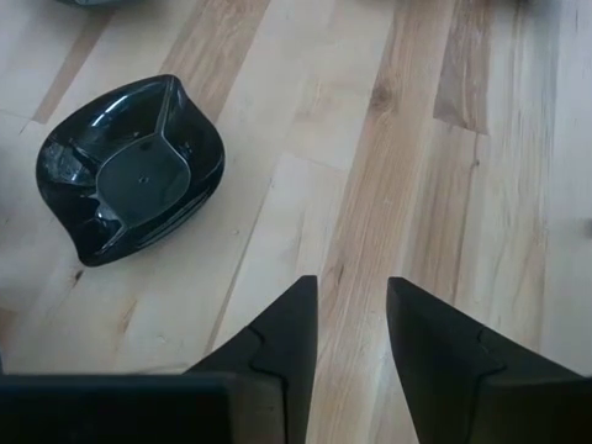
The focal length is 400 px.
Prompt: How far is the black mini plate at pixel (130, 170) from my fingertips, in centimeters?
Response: Approximately 16.6 centimeters.

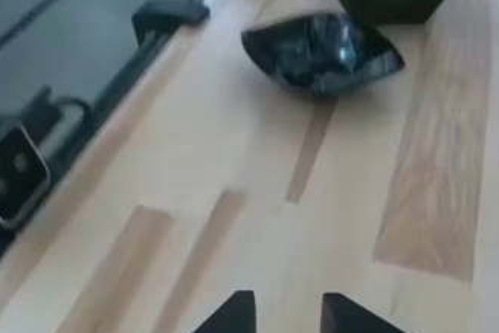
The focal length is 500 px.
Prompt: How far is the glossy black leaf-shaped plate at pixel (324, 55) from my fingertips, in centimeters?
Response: Approximately 25.5 centimeters.

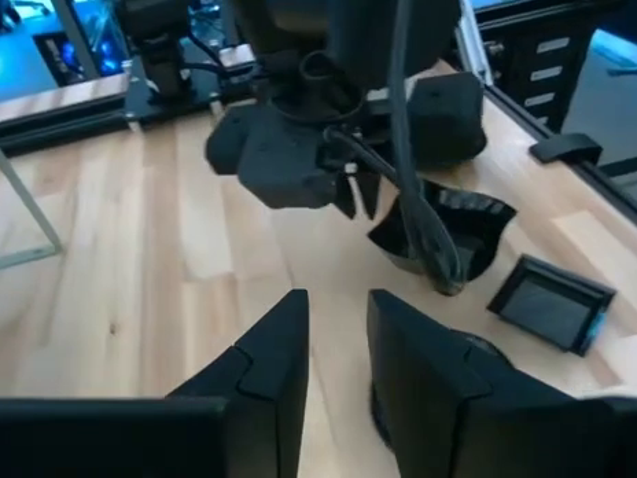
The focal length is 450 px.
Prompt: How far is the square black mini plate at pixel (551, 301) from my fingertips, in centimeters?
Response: Approximately 25.7 centimeters.

